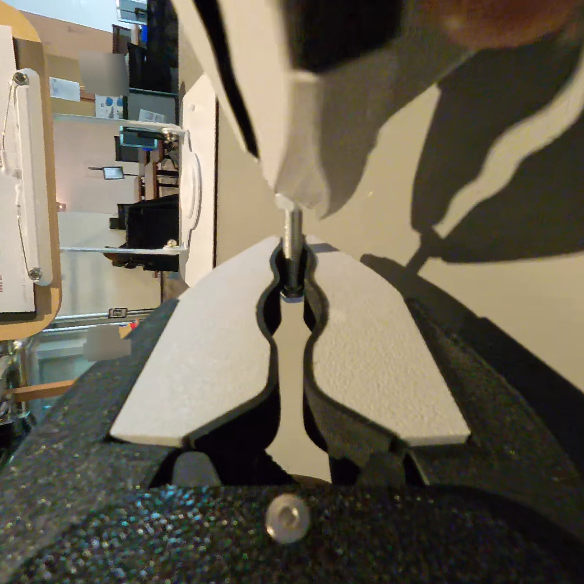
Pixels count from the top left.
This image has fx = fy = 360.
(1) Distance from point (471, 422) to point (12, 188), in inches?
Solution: 18.0 inches
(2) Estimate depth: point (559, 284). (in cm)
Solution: 8.9 centimetres
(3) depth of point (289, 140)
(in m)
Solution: 0.054 metres
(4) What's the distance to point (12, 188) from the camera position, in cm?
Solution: 36.9 centimetres
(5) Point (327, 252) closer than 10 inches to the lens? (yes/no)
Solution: yes
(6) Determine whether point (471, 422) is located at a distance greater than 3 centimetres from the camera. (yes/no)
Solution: yes
